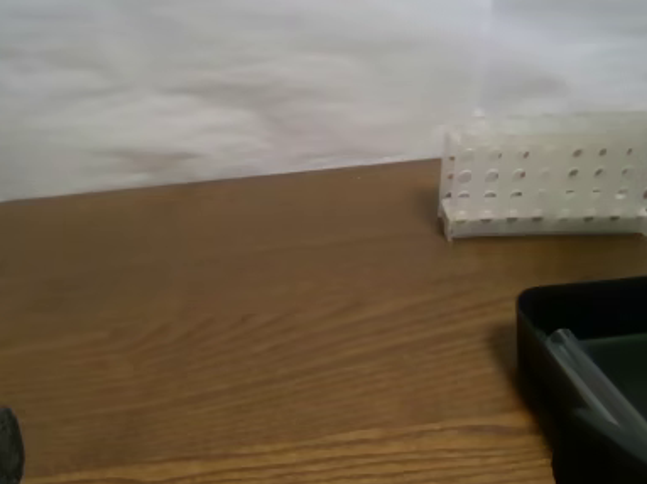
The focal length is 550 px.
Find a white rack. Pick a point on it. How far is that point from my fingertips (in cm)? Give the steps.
Where the fingertips would meet: pixel (284, 443), depth ≈ 9.6 cm
White rack: pixel (549, 172), depth ≈ 46.3 cm
Ahead = object depth - fingertip depth = 46.3 - 9.6 = 36.7 cm
Right of the fingertips ≈ 22.6 cm
Down from the fingertips ≈ -9.4 cm
Total distance = √(ahead² + right² + down²) = √(36.7² + 22.6² + (-9.4)²) = 44.1 cm
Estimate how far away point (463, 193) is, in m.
0.47
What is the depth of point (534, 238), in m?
0.48
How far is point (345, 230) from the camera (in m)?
0.52
